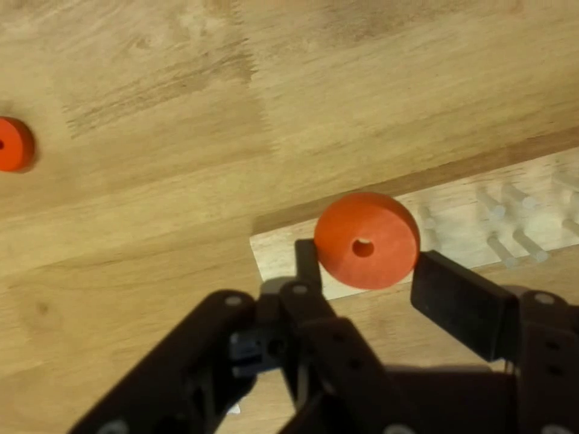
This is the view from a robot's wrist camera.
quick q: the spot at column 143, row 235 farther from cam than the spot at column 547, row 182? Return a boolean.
True
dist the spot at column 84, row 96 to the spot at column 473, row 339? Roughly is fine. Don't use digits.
Two hundred seventy-nine millimetres.
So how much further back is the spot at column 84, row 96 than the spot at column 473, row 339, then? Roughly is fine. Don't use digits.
One hundred eighty-one millimetres.
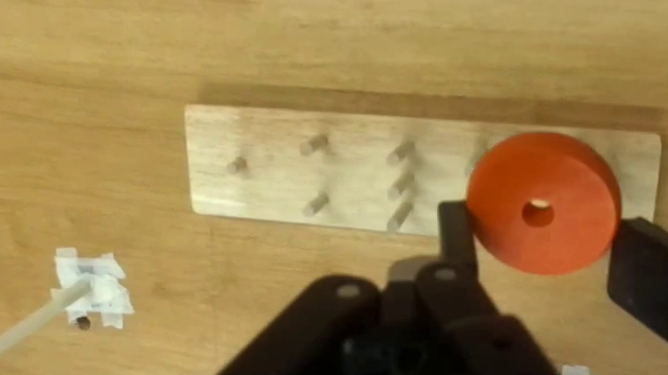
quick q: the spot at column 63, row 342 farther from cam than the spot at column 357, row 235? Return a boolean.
True
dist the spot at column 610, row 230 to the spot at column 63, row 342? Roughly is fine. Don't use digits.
Three hundred forty-three millimetres.
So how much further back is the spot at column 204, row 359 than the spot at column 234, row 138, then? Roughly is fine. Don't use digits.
Fifty-eight millimetres.
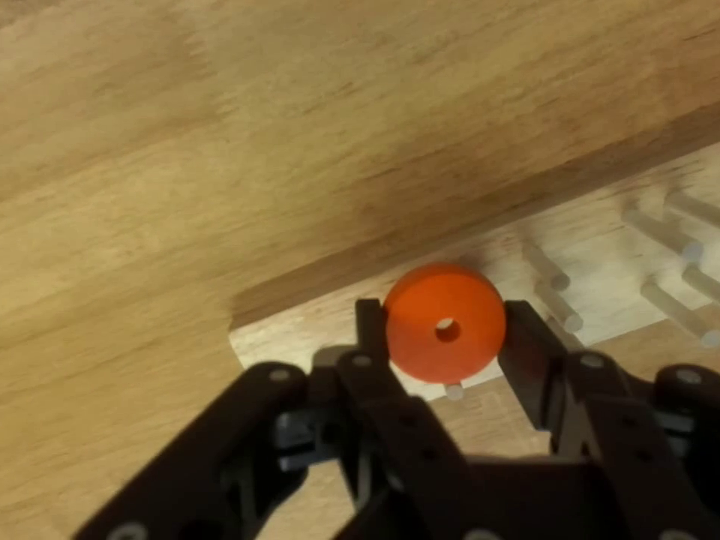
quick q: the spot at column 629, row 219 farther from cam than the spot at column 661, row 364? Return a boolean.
False
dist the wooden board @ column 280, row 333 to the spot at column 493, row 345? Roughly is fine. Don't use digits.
Seventy-four millimetres.
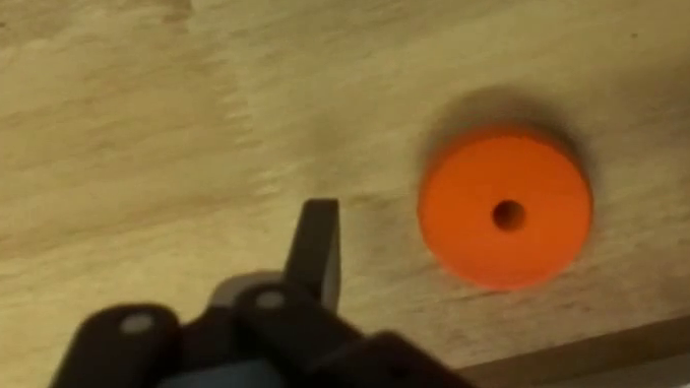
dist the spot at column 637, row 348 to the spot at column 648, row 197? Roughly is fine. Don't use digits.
Thirty-nine millimetres.
